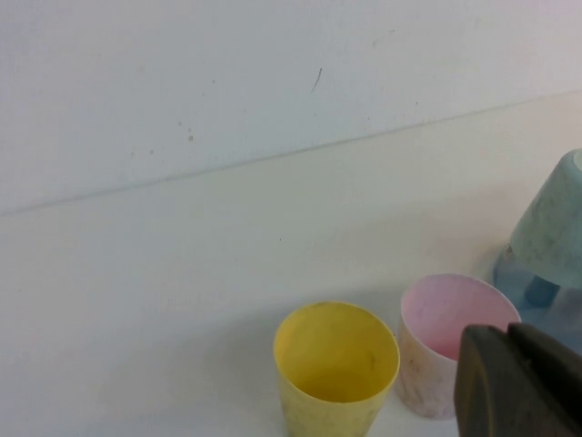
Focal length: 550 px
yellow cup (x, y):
(336,370)
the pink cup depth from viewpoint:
42.5 centimetres
